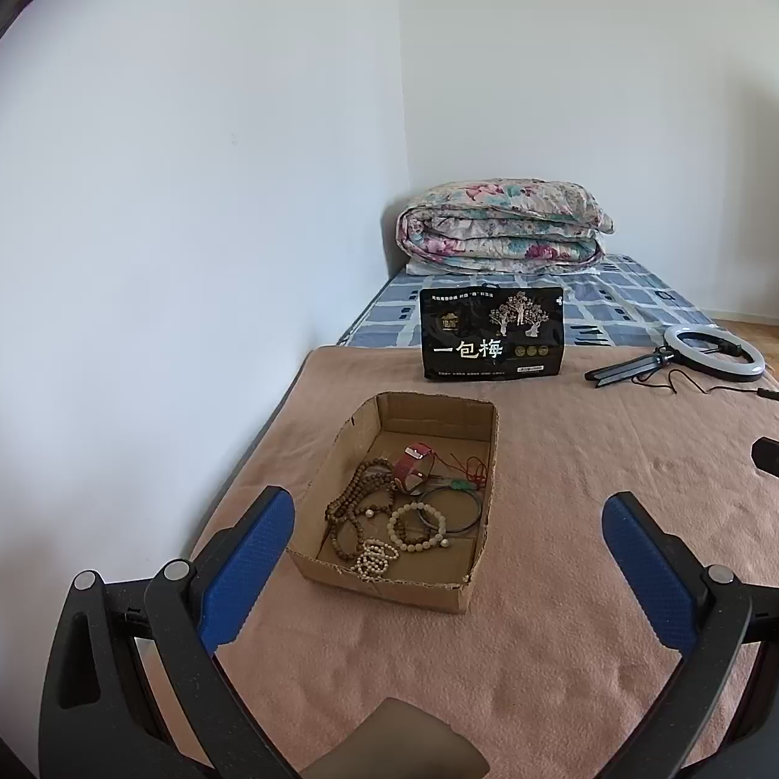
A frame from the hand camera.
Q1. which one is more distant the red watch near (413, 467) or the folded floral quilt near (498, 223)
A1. folded floral quilt

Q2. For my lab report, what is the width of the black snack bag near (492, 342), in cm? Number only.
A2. 15.5

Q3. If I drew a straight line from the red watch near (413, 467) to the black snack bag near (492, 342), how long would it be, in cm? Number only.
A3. 28.6

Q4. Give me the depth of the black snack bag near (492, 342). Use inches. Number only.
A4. 23.5

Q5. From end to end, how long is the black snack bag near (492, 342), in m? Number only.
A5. 0.235

